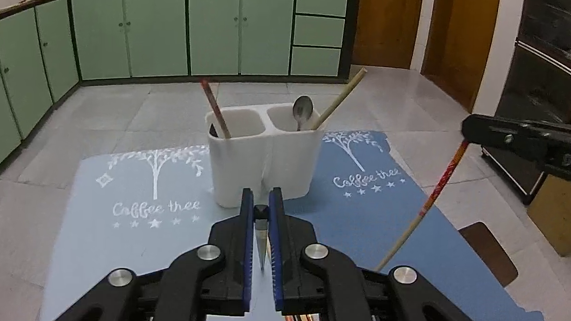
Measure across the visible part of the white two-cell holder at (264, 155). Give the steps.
Real size ≈ 14.2 cm
Opposite edges: (210, 159), (319, 149)
Apparent size = √((319 - 210)² + (159 - 149)²) = 109 px
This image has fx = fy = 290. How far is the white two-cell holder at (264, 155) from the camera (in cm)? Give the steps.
Distance = focal length × real size / apparent size = 290 × 14.2 / 109 = 37.8 cm
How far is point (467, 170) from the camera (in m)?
1.257
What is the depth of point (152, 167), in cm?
45.1
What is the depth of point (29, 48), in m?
1.268
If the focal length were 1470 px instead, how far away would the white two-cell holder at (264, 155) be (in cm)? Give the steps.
Distance = focal length × real size / apparent size = 1470 × 14.2 / 109 = 191.5 cm
